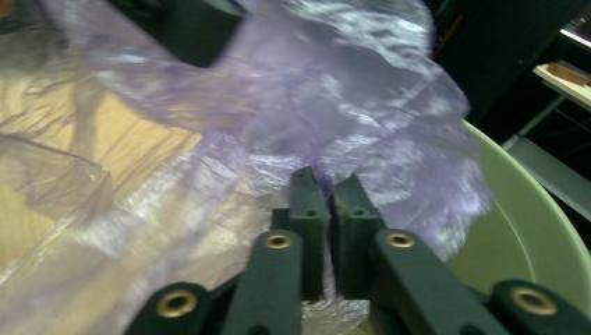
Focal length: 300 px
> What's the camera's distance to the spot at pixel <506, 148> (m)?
1.639 m
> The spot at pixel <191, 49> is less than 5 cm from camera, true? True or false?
false
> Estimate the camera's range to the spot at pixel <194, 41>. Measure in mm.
77 mm
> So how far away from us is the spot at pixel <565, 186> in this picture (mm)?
1532 mm
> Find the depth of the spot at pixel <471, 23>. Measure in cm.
165.4 cm
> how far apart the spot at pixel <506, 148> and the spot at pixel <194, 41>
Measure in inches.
77.1 in
